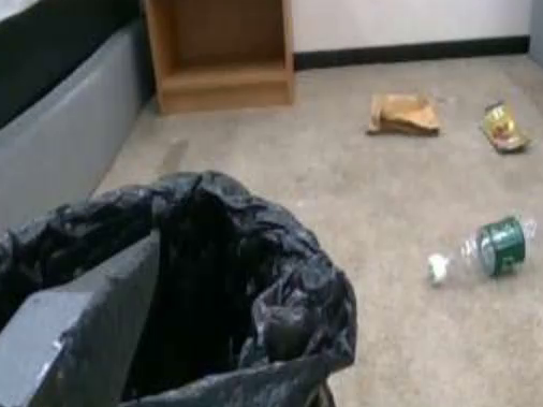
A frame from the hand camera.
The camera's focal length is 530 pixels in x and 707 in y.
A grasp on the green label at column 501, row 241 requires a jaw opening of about 0.070 metres.
